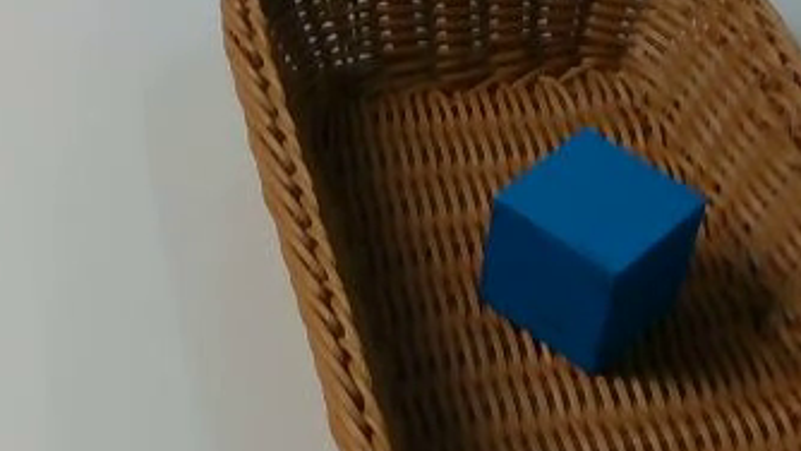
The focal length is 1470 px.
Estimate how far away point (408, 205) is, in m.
0.549
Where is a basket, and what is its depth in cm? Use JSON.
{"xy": [293, 221], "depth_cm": 46.4}
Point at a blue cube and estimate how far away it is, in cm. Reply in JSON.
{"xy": [591, 245], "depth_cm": 46.4}
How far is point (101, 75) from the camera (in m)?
0.601
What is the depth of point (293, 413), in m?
0.496
